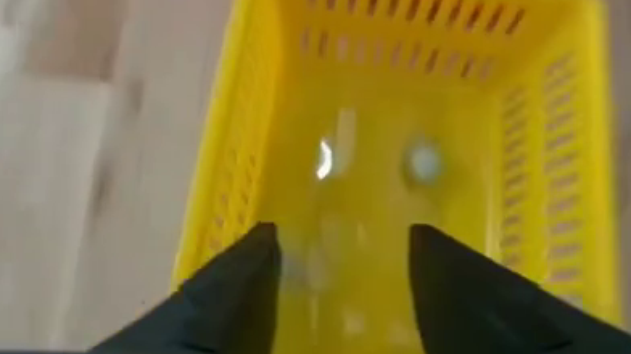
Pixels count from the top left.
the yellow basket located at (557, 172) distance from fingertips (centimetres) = 8.7
